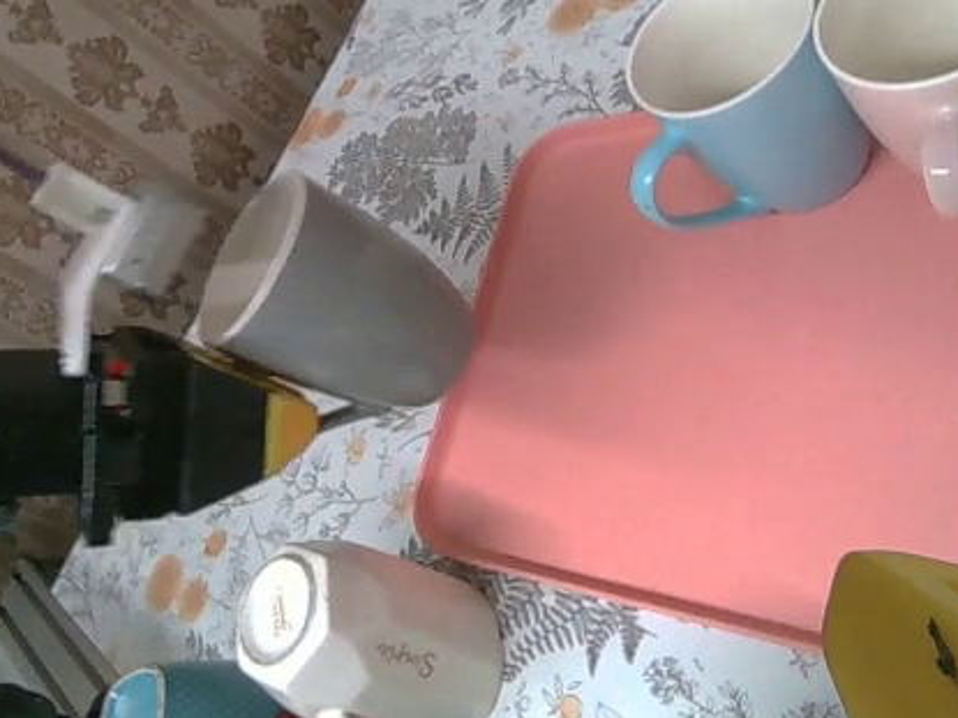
Would rotating the camera to the right push the pink tray near 730,400 further from the centre of view? no
Using clock directions with 12 straight ahead, is the pink tray near 730,400 nearer 9 o'clock or 3 o'clock for someone behind the camera facing the same way? 3 o'clock
To tow the grey mug near 328,301 closer to the centre of the photo, which side of it should the rope be tied to, right or left? right
